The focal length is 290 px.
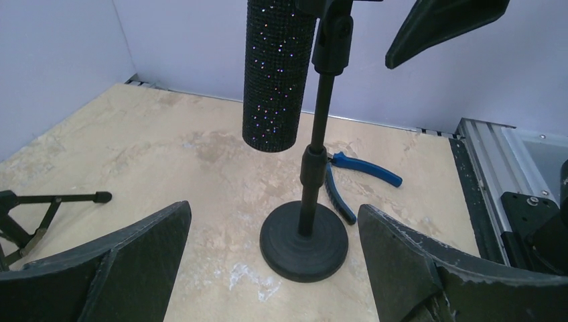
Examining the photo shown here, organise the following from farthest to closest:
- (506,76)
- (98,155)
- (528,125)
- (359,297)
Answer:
(528,125) → (506,76) → (98,155) → (359,297)

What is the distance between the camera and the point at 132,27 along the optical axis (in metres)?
0.62

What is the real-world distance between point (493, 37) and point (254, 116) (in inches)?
19.35

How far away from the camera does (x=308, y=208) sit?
1.027ft

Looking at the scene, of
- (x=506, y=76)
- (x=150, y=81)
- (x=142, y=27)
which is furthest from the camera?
(x=150, y=81)

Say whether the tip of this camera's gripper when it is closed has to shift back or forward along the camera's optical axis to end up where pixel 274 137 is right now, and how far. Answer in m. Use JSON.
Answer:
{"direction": "forward", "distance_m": 0.042}

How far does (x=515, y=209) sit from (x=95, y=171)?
2.032 feet

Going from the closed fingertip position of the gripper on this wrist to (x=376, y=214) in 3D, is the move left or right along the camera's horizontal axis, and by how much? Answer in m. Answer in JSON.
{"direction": "right", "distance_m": 0.045}

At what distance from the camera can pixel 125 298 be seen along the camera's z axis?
0.291ft

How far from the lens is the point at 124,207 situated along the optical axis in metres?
0.39

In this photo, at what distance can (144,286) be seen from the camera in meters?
0.10

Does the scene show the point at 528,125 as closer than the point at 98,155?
No

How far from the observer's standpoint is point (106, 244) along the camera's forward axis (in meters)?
0.09

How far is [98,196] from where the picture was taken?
1.253 feet

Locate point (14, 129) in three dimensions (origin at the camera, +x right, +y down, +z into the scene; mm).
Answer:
(-439, -53, 460)

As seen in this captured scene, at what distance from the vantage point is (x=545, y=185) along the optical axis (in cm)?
44.6

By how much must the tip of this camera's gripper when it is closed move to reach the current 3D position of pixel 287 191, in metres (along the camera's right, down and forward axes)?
(0.007, 0.018, 0.277)

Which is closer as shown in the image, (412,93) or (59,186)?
(59,186)

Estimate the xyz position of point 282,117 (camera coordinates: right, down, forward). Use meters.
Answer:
(-0.003, -0.028, 0.184)

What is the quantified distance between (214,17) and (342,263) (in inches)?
19.84

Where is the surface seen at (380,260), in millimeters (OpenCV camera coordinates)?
(36, 38, 112)

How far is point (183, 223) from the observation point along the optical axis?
139 mm

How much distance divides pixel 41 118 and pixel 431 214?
2.145 ft

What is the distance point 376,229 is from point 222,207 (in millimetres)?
310

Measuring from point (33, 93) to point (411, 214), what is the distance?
632 mm

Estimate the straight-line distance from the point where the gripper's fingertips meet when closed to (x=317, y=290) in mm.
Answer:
213
